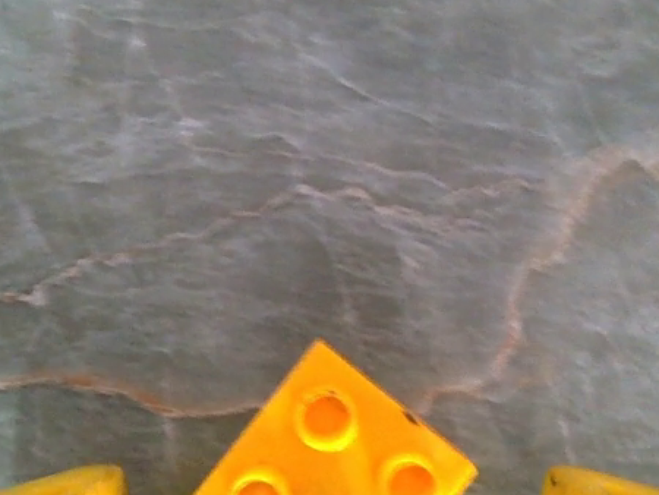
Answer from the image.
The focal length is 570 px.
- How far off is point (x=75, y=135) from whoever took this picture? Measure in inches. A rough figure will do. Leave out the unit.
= 4
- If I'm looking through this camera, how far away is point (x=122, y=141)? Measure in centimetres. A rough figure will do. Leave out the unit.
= 10
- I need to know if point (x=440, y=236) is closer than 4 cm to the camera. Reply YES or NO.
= NO
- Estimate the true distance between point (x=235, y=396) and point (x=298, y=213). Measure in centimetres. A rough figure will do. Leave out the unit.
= 3
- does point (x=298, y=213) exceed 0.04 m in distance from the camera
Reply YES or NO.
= YES
